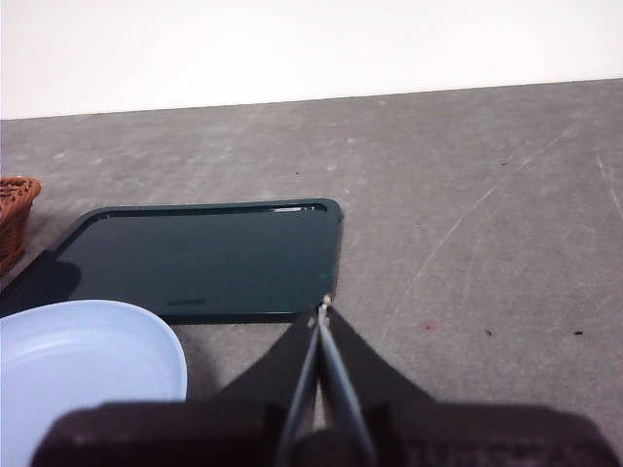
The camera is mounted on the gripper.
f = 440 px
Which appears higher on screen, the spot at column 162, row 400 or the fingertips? The fingertips.
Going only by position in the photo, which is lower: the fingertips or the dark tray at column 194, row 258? The fingertips.
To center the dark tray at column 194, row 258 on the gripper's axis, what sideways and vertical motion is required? Left: 10.5 cm; down: 8.1 cm.
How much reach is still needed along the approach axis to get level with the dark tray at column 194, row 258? 22.9 cm.
